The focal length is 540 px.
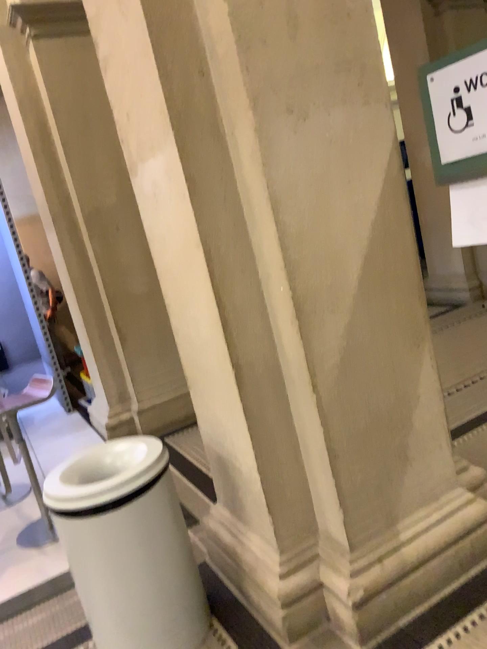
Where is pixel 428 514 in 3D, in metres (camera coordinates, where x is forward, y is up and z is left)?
(2.01, -0.72, -0.69)

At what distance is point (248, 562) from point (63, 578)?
1051 millimetres

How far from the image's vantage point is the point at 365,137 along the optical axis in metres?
1.82

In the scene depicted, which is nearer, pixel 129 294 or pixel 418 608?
pixel 418 608

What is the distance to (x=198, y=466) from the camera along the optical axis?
11.1 ft

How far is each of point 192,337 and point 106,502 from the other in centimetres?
66

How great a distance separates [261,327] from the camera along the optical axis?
1.87 m

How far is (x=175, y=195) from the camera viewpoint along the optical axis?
5.88 ft

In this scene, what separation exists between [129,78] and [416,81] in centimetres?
99

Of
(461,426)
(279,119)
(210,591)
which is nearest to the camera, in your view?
(279,119)

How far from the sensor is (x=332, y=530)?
1.89m

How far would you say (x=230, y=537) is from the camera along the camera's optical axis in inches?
87.3

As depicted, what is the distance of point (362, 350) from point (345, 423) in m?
0.26

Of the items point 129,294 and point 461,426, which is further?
point 129,294

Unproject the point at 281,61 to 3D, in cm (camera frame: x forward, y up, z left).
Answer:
(165, 80, -11)

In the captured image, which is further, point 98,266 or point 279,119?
point 98,266

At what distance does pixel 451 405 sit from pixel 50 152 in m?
3.34

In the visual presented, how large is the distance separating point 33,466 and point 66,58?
9.90 feet

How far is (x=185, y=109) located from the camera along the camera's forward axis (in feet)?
5.57

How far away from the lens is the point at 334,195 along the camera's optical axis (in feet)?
5.81

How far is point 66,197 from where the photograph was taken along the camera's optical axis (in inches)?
159

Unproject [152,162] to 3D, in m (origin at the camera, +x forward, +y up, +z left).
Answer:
(1.89, 0.56, 0.32)

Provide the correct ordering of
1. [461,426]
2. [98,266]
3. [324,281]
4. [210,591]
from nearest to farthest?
[324,281] → [210,591] → [461,426] → [98,266]
